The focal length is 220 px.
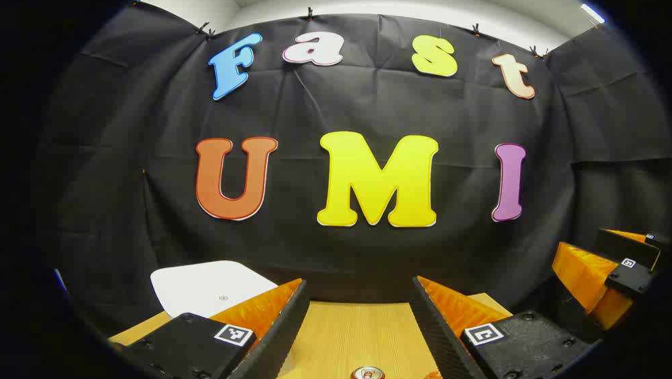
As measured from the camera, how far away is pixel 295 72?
61.8cm

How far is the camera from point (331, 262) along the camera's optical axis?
57.2 cm

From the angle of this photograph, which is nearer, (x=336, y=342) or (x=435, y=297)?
(x=435, y=297)

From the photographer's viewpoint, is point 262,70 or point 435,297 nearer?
point 435,297

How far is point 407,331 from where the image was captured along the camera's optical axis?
0.444 meters

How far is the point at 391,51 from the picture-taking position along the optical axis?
23.34 inches

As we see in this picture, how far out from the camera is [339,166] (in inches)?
22.65

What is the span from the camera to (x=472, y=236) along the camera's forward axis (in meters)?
0.533

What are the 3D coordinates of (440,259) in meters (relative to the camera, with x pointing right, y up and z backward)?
(0.298, -0.232, -0.544)

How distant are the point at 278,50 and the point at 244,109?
295 mm

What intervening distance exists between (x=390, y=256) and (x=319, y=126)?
46.0 cm

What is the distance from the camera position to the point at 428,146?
554 millimetres

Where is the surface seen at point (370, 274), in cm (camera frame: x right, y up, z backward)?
(9.2, -27.2, -56.5)

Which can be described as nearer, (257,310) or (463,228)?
(257,310)

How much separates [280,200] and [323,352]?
1.539 feet

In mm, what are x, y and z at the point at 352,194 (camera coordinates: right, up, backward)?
(42, -14, -569)

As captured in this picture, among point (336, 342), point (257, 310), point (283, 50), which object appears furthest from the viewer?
point (283, 50)

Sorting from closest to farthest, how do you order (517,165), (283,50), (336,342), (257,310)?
1. (257,310)
2. (336,342)
3. (517,165)
4. (283,50)

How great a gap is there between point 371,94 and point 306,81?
214 millimetres

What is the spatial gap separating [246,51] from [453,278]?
46.07 inches

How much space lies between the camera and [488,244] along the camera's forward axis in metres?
0.527

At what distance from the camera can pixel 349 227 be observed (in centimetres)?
56.7

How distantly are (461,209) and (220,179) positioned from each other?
0.734 meters
